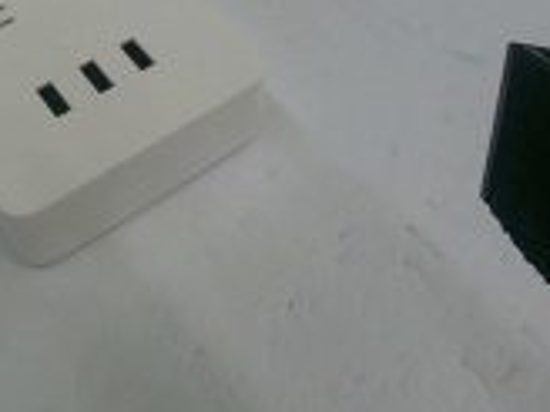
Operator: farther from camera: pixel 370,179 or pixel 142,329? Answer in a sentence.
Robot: That's pixel 370,179.
